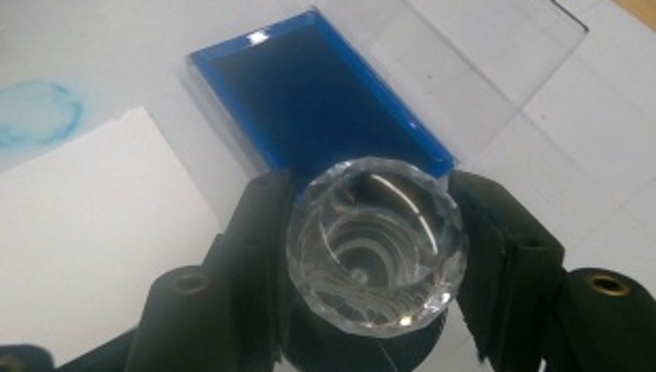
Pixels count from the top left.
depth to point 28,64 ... 25.9 centimeters.
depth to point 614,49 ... 32.3 centimeters.
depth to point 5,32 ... 26.9 centimeters.
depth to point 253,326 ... 7.7 centimeters.
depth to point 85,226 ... 21.4 centimeters.
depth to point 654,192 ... 26.1 centimeters.
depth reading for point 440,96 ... 28.1 centimeters.
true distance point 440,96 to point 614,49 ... 14.6 centimeters.
